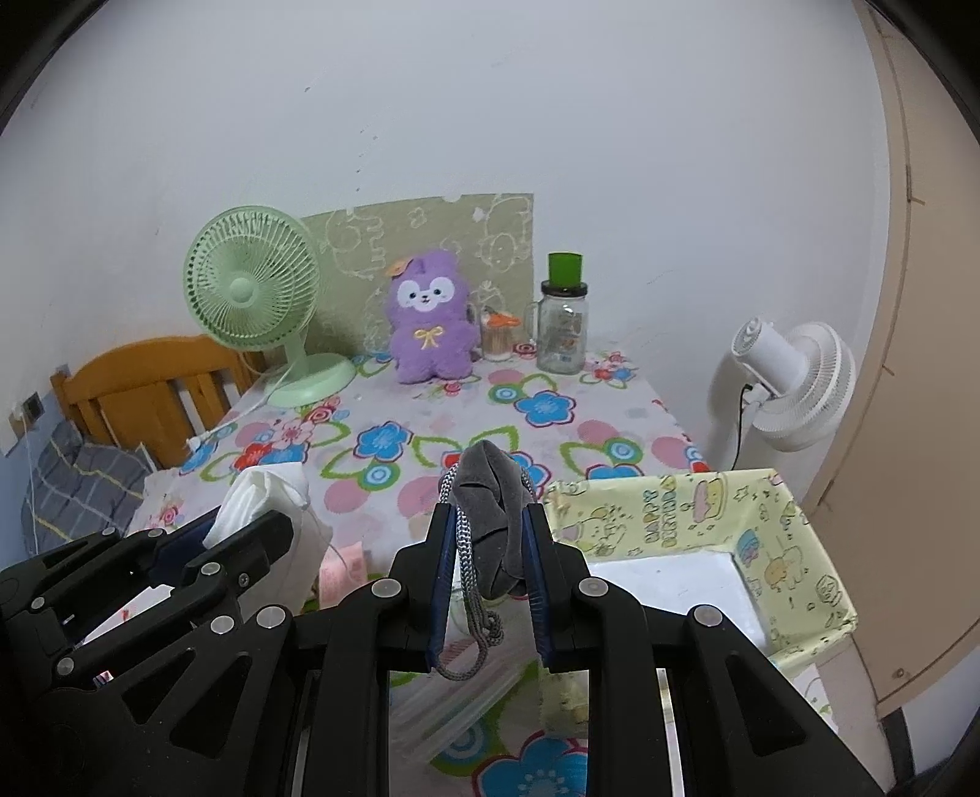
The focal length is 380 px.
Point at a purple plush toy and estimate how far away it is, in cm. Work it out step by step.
Pixel: (433, 338)
Endpoints: (389, 319), (466, 312)
Size in the image = sqrt((466 - 389)**2 + (319 - 312)**2) = 77 px
True size ~ 12.4 cm
Depth = focal length * true size / size in the image = 380 * 12.4 / 77 = 61.2 cm
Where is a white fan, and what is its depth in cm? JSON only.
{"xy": [804, 369], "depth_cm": 53.4}
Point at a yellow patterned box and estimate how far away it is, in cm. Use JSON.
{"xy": [746, 515], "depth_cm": 25.5}
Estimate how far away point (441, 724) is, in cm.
19.0
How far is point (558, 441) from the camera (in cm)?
44.6
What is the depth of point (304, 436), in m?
0.481
